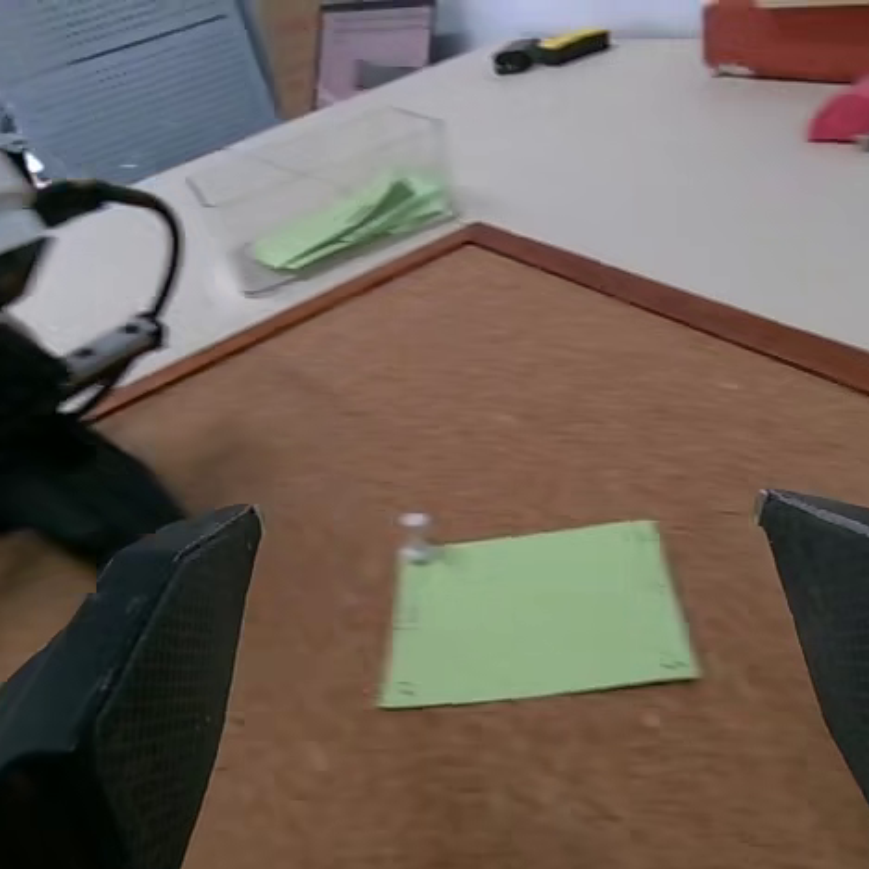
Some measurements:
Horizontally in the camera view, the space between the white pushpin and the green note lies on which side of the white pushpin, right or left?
right
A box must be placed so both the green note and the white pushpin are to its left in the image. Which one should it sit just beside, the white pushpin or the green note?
the green note
